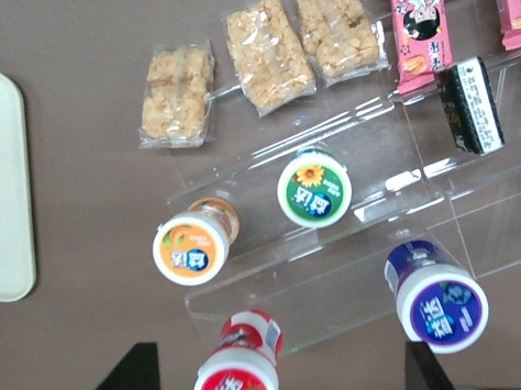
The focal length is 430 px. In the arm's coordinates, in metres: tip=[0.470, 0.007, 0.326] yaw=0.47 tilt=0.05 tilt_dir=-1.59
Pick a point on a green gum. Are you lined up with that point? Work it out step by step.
Green gum: pixel (313, 188)
Going straight down, the gripper lands at: (312, 197)
Offset right in the picture ≈ 0.007 m
Offset up in the picture ≈ 0.034 m
Picture right, in the arm's axes = (cos(yaw), sin(yaw)) = (cos(0.47), sin(0.47)) = (0.892, 0.453)
Picture up, in the arm's axes = (-sin(yaw), cos(yaw)) = (-0.453, 0.892)
Move = offset right × picture right + offset up × picture up = 0.007 × (0.892, 0.453) + 0.034 × (-0.453, 0.892) = (-0.009, 0.033) m
Goal = tip + move = (0.470, 0.007) + (-0.009, 0.033) = (0.461, 0.040) m
Length of the move = √((-0.009)² + 0.033²) = 0.034 m
Lined up (within 0.02 m)? 0.034 ≥ 0.02, so no
